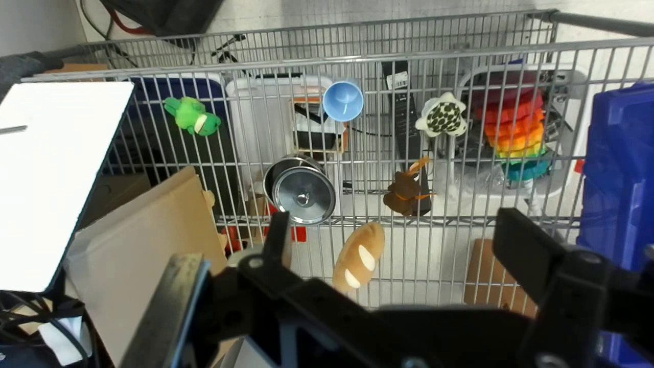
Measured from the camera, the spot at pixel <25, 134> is 526 mm away.
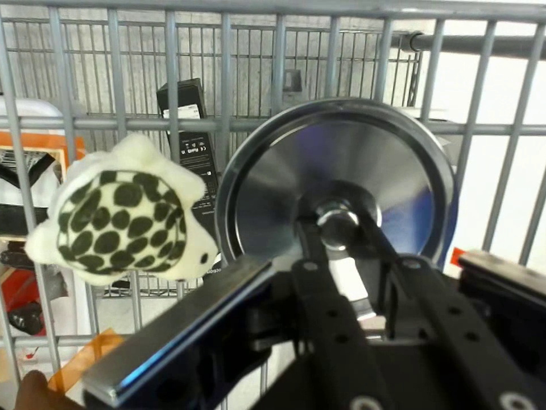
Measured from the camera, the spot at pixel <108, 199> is 140 mm away.
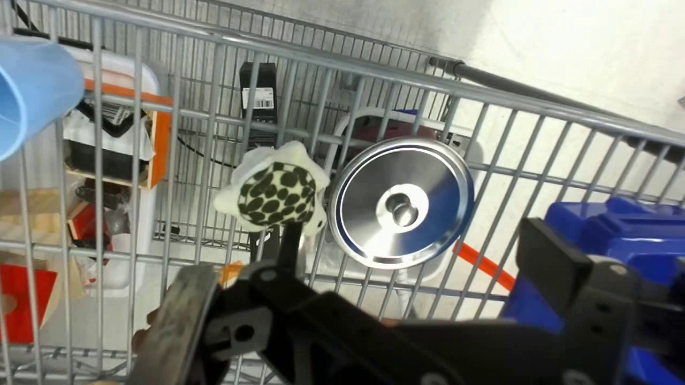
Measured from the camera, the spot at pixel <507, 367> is 82 mm away.
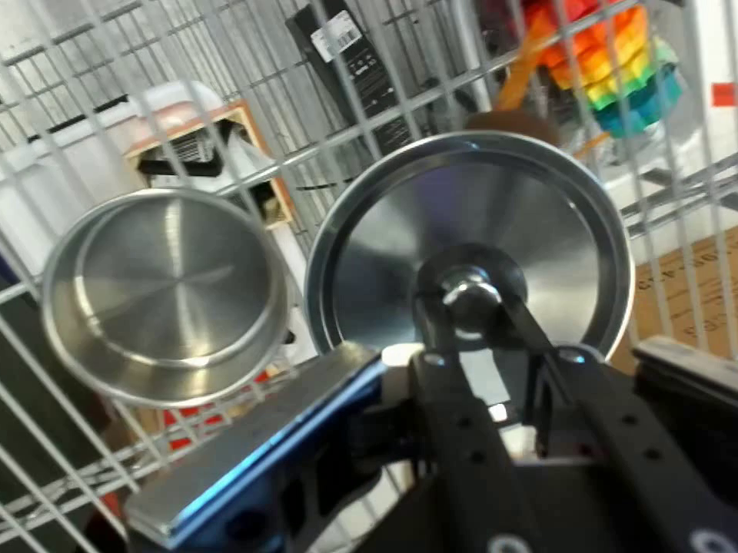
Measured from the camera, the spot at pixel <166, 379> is 240 mm away.
